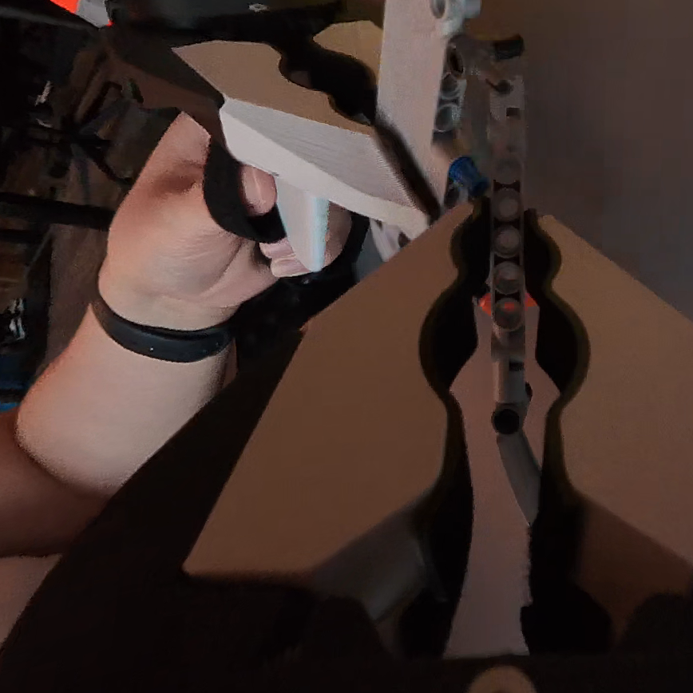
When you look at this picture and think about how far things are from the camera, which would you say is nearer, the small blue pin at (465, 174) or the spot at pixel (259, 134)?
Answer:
small blue pin at (465, 174)
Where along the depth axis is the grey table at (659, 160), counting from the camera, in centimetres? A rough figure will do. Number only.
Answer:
18
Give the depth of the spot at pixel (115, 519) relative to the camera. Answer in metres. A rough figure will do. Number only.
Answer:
0.08
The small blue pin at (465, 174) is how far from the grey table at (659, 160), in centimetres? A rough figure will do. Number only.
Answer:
9
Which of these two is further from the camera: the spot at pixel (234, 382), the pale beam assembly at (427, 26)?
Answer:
pale beam assembly at (427, 26)
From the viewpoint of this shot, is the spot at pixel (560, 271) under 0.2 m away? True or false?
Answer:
true
